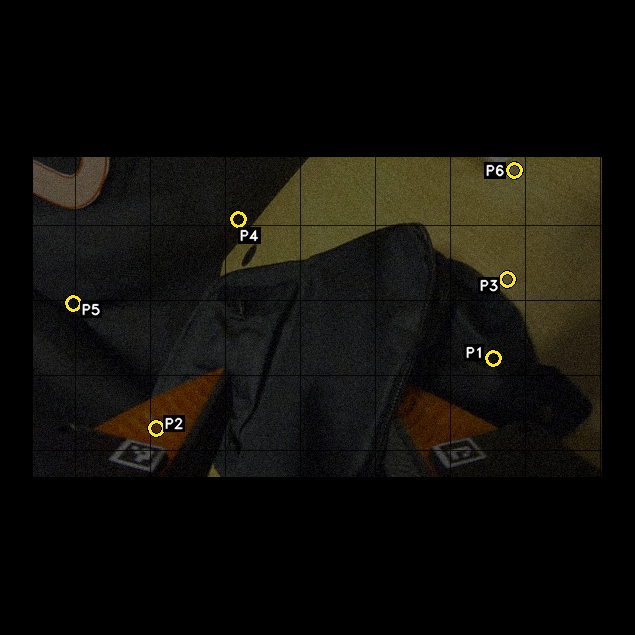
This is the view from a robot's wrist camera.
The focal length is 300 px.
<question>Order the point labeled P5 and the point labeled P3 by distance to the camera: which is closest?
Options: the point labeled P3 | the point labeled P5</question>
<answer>the point labeled P3</answer>
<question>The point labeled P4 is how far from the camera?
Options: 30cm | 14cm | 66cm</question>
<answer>66cm</answer>
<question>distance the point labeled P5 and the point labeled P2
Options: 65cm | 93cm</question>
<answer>93cm</answer>
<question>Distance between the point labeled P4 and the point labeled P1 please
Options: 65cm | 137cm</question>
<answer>65cm</answer>
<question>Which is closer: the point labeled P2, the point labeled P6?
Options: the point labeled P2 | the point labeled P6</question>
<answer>the point labeled P2</answer>
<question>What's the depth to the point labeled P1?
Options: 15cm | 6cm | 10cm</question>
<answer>15cm</answer>
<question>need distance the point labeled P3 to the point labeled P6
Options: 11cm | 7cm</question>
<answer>11cm</answer>
